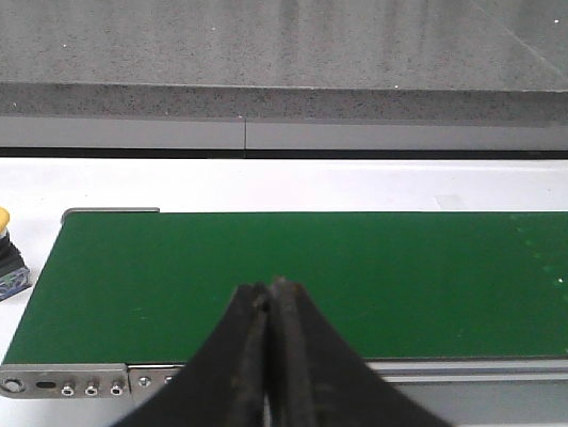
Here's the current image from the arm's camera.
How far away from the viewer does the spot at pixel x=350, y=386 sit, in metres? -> Depth: 0.076 m.
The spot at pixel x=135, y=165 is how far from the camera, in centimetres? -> Roughly 61.4 cm.
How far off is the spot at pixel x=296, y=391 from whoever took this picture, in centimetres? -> Around 7.9 cm.
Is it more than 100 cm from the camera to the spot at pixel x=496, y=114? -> no
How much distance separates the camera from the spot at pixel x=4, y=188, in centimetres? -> Maybe 56.6 cm.
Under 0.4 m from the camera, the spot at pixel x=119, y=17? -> no
